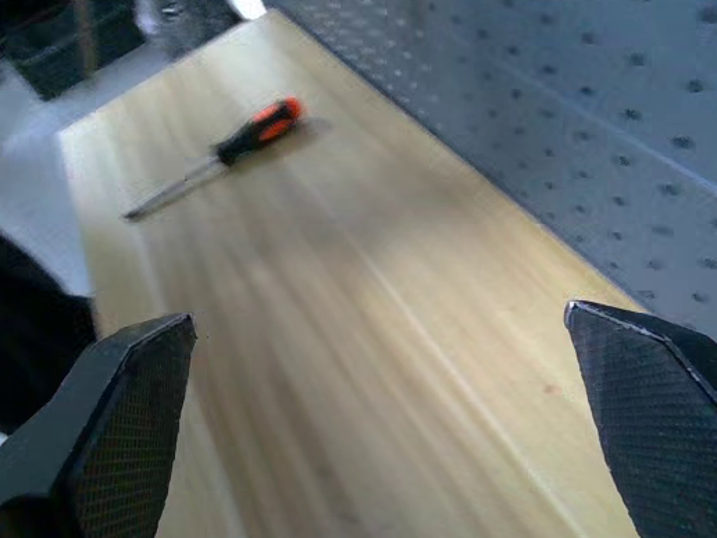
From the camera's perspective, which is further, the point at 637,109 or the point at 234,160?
the point at 234,160

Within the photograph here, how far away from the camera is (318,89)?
521 mm

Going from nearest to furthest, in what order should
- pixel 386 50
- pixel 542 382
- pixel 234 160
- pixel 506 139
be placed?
1. pixel 542 382
2. pixel 506 139
3. pixel 386 50
4. pixel 234 160

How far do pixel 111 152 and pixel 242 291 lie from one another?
0.29m

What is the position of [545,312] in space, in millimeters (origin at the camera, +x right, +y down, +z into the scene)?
(104, 24, 310)

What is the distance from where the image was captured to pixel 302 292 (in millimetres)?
370

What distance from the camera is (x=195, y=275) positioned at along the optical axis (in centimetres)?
41.2

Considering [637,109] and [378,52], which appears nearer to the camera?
[637,109]

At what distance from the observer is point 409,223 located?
382mm

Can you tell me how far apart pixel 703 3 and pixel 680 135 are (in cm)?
5.1

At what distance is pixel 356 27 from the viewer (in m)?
0.45

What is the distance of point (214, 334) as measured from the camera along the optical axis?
1.215 feet

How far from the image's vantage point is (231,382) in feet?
1.12

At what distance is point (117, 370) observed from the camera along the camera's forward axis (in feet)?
0.23

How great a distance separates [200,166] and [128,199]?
7.6cm

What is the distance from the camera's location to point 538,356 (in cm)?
29.5

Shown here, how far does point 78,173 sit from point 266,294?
0.32 metres

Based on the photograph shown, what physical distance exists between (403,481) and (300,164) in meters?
0.28

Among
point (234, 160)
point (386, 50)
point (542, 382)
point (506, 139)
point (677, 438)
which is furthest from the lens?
point (234, 160)

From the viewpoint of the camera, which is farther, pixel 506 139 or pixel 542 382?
pixel 506 139

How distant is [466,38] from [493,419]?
0.671 feet

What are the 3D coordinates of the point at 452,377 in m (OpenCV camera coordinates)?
(0.051, 0.060, 0.302)

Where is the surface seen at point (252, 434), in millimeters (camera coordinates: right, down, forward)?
(-62, 97, 315)
